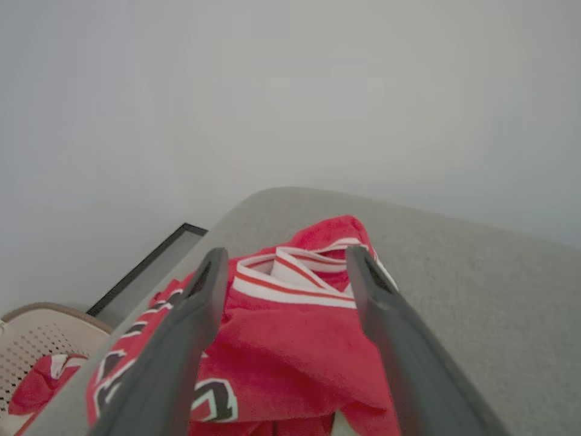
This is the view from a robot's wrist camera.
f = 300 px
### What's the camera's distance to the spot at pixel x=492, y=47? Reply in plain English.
The distance between the lens and the spot at pixel x=492, y=47 is 321 mm.

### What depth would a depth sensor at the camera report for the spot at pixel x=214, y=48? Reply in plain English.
The scene depth at the spot at pixel x=214, y=48 is 449 mm.

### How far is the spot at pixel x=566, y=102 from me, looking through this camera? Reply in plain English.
The range from the camera to the spot at pixel x=566, y=102 is 326 mm.

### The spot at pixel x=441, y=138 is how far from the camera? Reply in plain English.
The z-distance from the camera to the spot at pixel x=441, y=138 is 404 mm.

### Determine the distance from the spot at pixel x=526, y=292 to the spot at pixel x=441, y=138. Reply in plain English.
Straight-line distance, the spot at pixel x=526, y=292 to the spot at pixel x=441, y=138: 225 mm.

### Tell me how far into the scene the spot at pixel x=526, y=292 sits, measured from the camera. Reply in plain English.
From the viewpoint of this photo, the spot at pixel x=526, y=292 is 262 mm away.

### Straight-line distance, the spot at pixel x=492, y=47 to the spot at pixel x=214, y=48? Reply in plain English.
A string stretched from the spot at pixel x=492, y=47 to the spot at pixel x=214, y=48 would measure 374 mm.

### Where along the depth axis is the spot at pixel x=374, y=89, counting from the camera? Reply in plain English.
The spot at pixel x=374, y=89 sits 398 mm from the camera.

